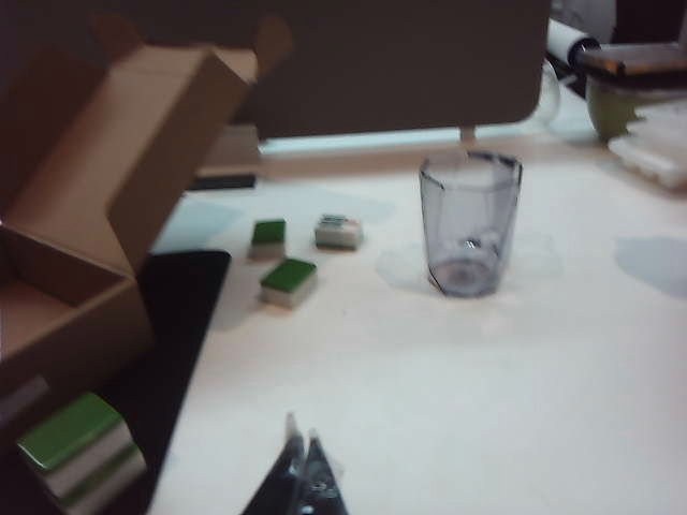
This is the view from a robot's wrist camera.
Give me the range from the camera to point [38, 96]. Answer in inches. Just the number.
17.5
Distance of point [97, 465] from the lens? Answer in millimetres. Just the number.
258
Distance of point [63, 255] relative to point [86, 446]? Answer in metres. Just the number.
0.190
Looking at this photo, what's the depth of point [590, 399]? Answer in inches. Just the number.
12.6
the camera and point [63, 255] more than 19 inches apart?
Nope
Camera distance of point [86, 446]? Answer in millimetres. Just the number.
251
